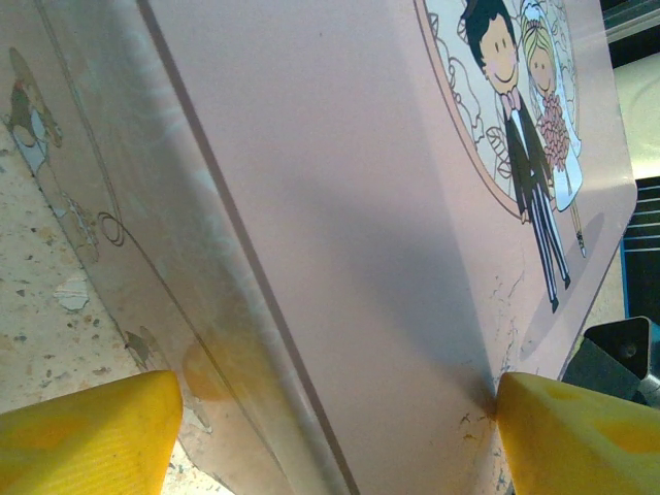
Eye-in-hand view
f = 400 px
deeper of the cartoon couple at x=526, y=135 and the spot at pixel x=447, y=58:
cartoon couple at x=526, y=135
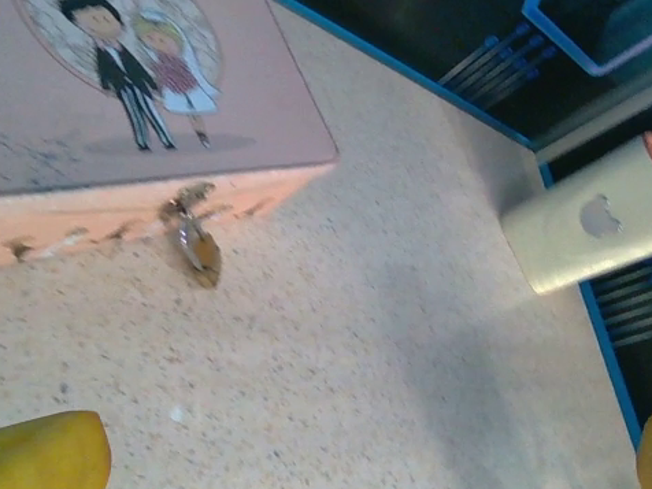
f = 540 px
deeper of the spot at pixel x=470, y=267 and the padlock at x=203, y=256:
spot at pixel x=470, y=267
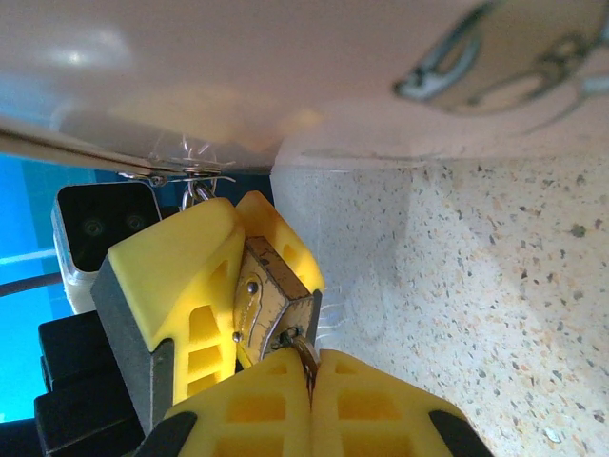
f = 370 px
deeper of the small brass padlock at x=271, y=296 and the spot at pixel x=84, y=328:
spot at pixel x=84, y=328
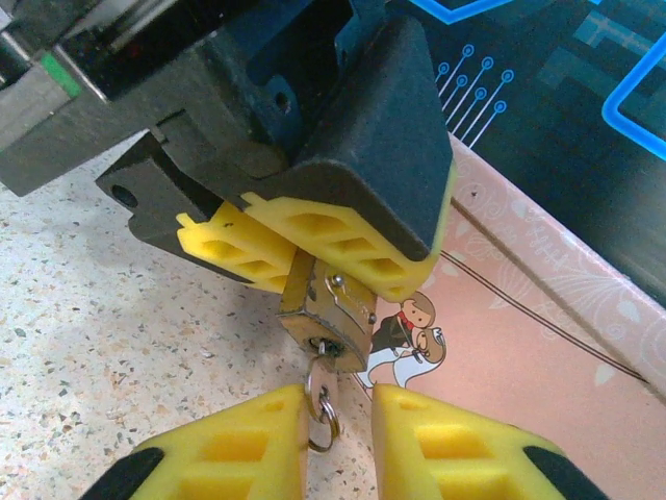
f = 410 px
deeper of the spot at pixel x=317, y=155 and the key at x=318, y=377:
key at x=318, y=377
